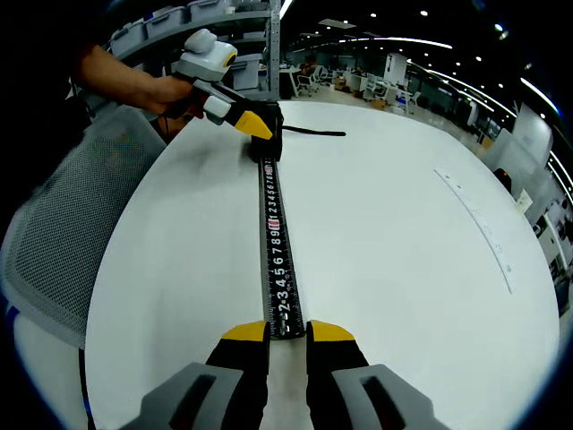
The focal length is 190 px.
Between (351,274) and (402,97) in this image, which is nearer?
(351,274)

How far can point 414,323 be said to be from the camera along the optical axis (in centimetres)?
13.0

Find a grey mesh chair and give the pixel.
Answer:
(64, 232)

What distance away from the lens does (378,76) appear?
3216 millimetres

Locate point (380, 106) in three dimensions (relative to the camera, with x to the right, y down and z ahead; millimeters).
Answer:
(1987, -2682, 3175)

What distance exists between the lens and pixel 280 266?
5.94 inches

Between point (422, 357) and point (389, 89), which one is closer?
point (422, 357)

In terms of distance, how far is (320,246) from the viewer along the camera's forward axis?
0.181 m

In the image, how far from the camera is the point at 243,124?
7.81 inches

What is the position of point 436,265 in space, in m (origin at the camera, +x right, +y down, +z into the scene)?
(0.170, 0.043, 0.168)

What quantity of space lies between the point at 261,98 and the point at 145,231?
3.423ft

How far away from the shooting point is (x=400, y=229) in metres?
0.200

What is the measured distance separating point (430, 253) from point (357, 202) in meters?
0.112

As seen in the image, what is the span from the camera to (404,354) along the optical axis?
0.113 meters

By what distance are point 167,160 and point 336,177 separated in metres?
0.304

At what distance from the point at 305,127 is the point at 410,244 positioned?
0.322 m

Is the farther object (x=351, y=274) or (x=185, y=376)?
(x=351, y=274)

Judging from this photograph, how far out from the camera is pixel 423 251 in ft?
0.593
